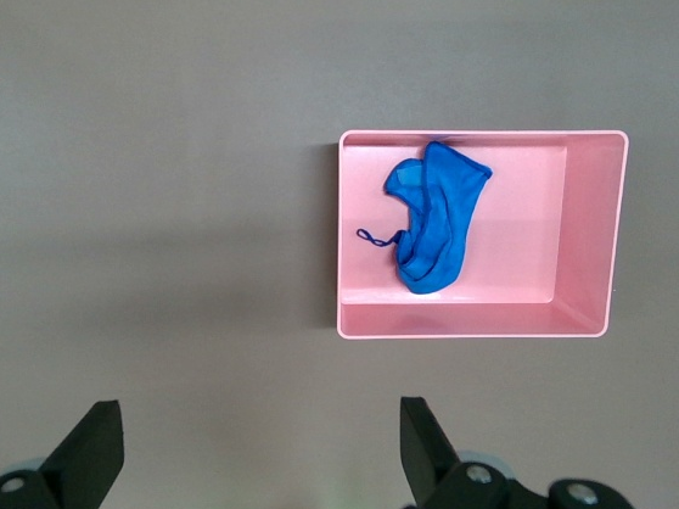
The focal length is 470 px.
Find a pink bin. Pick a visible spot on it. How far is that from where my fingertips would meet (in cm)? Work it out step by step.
Where the fingertips would meet: pixel (261, 407), depth: about 16.4 cm
Pink bin: pixel (537, 273), depth: about 64.6 cm
Ahead = object depth - fingertip depth = 64.6 - 16.4 = 48.2 cm
Right of the fingertips: about 34.8 cm
Down from the fingertips: about -0.8 cm
Distance = sqrt(ahead^2 + right^2 + down^2) = sqrt(48.2^2 + 34.8^2 + (-0.8)^2) = 59.5 cm
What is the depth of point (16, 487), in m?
0.10
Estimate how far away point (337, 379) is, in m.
0.67
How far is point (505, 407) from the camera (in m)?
0.68
